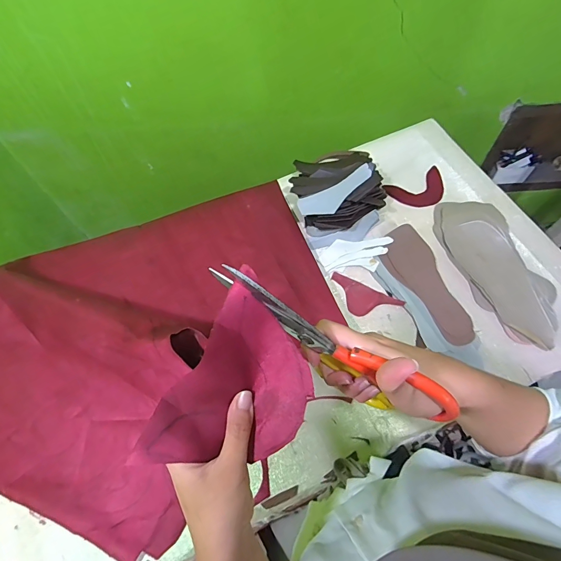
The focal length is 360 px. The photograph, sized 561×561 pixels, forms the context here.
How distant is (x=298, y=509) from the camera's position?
546mm

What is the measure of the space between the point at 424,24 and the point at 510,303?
763mm

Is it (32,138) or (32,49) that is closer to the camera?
(32,49)

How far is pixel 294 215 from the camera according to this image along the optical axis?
776 mm

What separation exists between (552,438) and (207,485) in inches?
11.90

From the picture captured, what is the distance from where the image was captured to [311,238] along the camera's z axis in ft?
2.483

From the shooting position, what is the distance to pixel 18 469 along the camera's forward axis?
57.5cm

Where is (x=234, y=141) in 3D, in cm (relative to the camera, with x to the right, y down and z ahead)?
(-14.9, -44.5, 116.2)

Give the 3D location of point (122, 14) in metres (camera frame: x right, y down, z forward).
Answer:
(-0.365, -0.616, 0.839)

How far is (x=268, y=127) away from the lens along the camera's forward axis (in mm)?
1108

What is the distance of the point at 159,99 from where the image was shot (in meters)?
1.040

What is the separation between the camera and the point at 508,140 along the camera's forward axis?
50.53 inches

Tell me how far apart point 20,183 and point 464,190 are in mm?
1380

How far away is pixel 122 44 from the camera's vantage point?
90.0 centimetres

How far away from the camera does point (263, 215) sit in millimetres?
786

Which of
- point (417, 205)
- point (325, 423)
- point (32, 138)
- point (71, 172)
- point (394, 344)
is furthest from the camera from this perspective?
point (71, 172)

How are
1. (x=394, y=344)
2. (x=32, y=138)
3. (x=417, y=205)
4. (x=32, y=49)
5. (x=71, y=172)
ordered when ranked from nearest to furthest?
(x=394, y=344)
(x=417, y=205)
(x=32, y=49)
(x=32, y=138)
(x=71, y=172)

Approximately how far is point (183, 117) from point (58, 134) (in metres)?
0.414

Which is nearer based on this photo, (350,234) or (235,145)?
(350,234)

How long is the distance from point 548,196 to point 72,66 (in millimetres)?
1628

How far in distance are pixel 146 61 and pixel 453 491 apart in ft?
3.601

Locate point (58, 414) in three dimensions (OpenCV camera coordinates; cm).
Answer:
(-37.8, 22.8, 61.8)

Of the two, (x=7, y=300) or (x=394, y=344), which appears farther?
(x=7, y=300)
